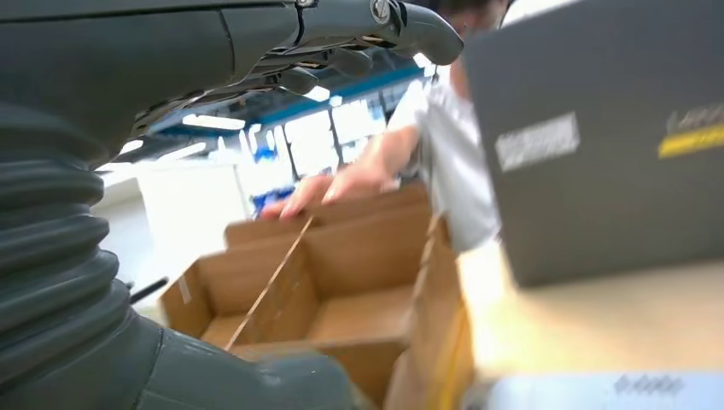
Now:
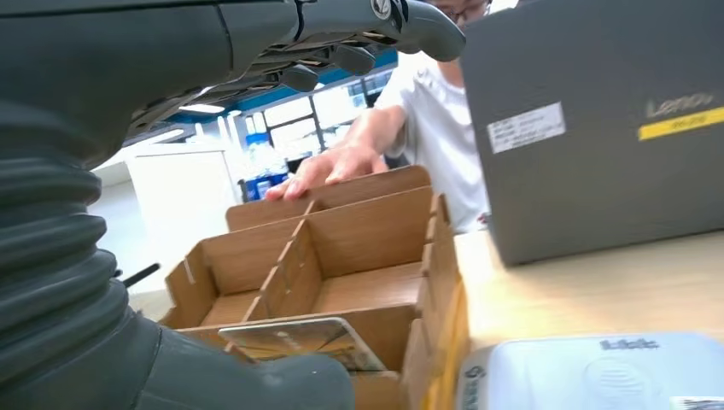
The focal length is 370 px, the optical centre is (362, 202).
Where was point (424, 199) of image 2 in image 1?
[423, 221]
